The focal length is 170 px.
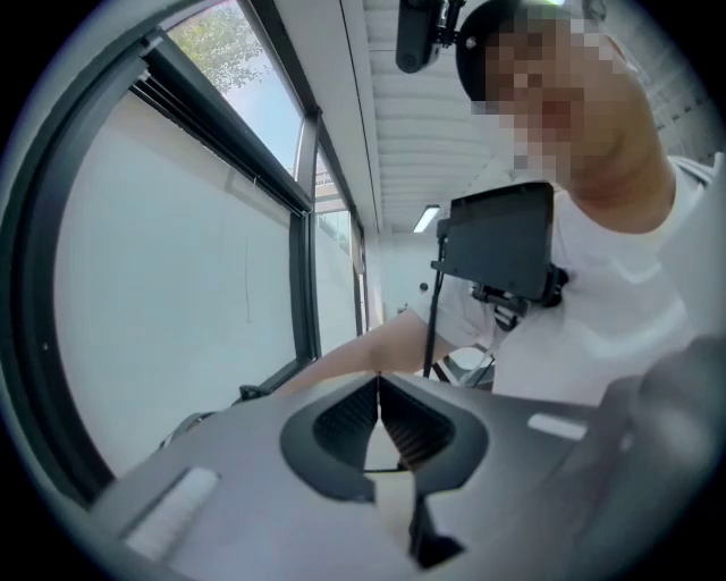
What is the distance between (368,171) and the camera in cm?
160.5

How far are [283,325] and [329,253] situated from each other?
2.551 feet

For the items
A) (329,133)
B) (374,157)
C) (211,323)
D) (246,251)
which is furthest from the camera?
(374,157)

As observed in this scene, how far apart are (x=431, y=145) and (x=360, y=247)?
1776 millimetres

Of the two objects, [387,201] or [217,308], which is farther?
[387,201]

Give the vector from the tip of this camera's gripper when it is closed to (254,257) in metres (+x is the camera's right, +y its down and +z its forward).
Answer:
(-0.368, -0.154, 0.383)

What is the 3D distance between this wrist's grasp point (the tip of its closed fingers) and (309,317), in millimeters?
666

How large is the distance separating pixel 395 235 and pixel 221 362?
3.52 metres

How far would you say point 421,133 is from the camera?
1.21 metres

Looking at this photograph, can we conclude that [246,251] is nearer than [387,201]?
Yes

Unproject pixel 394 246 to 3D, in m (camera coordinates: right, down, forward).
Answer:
(0.588, -0.852, 3.446)

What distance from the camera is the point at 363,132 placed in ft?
3.60

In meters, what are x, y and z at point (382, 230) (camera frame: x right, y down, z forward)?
(0.347, -1.161, 3.360)

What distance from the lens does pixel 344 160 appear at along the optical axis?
55.61 inches

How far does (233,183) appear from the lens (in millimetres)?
371

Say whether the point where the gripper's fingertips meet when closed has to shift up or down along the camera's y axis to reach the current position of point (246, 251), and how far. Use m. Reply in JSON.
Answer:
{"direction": "up", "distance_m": 0.166}

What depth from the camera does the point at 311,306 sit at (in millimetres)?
730

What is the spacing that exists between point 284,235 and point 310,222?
0.14 meters

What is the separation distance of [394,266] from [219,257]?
3.20 m

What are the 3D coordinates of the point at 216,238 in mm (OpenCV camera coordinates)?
(-378, -124, 342)

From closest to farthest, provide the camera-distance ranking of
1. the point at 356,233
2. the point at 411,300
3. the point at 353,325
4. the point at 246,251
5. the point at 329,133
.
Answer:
the point at 246,251, the point at 329,133, the point at 353,325, the point at 356,233, the point at 411,300

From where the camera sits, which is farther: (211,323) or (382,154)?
(382,154)

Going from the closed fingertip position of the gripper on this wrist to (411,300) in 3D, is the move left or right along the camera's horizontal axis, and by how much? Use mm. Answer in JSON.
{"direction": "right", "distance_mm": 891}

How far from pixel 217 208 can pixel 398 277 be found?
321.3cm

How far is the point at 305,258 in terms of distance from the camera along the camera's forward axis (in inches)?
28.12

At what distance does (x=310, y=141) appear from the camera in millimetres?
764

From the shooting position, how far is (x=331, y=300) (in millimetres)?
1281
